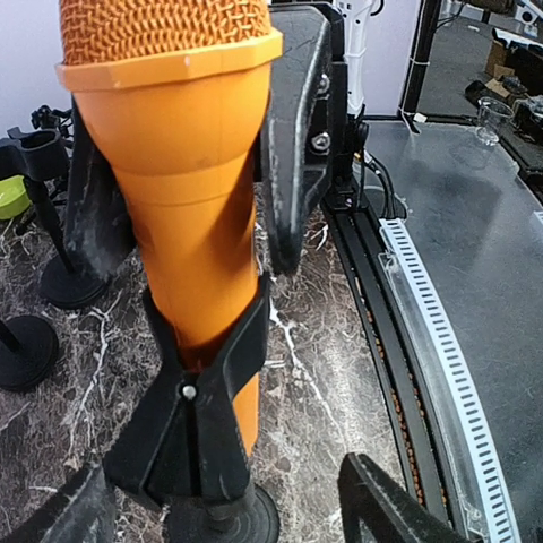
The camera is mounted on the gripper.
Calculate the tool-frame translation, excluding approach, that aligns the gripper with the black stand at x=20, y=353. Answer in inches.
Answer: left by 10.1 in; down by 7.4 in
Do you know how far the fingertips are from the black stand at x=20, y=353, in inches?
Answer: 17.3 in
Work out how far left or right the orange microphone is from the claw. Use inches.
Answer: left by 0.5 in
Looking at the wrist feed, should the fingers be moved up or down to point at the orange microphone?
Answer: up
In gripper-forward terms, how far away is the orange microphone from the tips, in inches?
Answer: 0.5 in
